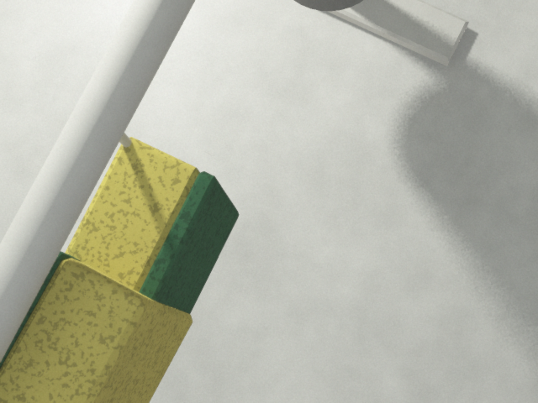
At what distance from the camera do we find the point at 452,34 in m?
0.591

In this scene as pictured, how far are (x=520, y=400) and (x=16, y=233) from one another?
0.383 metres

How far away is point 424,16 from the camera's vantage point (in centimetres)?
59.4

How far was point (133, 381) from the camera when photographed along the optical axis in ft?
1.083

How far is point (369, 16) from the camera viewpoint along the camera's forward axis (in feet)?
1.956

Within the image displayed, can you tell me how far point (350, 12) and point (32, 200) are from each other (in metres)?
0.365

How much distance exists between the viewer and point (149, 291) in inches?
12.28

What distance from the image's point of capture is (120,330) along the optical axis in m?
0.286

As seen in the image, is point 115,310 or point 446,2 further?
point 446,2

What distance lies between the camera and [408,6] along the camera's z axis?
59.6 cm

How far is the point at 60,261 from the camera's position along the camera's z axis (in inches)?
11.51

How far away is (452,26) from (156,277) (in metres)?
0.346

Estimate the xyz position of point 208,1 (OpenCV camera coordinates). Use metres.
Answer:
(-0.040, -0.132, 0.617)

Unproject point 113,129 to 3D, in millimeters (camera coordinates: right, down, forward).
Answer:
(-47, -21, 280)

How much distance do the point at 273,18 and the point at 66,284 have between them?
36.0 centimetres

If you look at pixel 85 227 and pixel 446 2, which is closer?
pixel 85 227

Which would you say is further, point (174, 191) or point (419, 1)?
point (419, 1)

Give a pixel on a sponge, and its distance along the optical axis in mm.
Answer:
(155, 225), 315 mm
